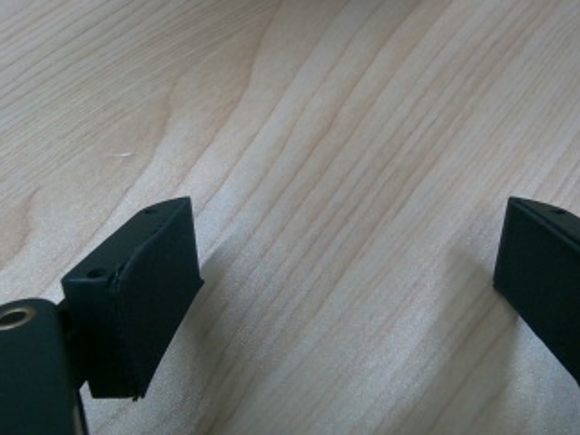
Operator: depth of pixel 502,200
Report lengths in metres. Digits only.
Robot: 0.108
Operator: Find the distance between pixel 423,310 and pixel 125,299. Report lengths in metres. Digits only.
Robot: 0.068
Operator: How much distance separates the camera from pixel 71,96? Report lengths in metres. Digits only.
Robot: 0.134
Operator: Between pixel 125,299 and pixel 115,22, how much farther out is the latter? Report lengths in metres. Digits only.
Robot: 0.084
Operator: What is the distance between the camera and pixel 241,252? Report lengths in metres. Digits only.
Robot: 0.106
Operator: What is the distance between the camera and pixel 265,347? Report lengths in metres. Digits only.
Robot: 0.095
